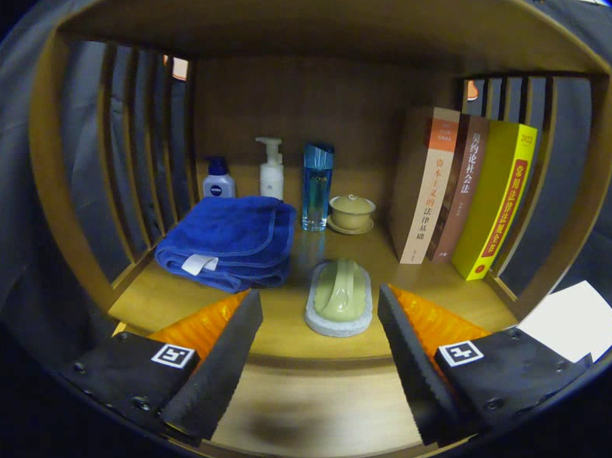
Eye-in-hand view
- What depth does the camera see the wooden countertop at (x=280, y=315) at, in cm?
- 26.8 cm
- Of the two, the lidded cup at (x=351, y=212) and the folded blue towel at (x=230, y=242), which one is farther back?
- The lidded cup
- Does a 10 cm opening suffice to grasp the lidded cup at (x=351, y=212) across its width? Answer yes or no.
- Yes
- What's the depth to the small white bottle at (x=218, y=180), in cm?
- 45.5 cm
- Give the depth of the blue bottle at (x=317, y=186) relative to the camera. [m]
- 0.447 m
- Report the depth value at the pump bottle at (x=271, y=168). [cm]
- 45.3 cm
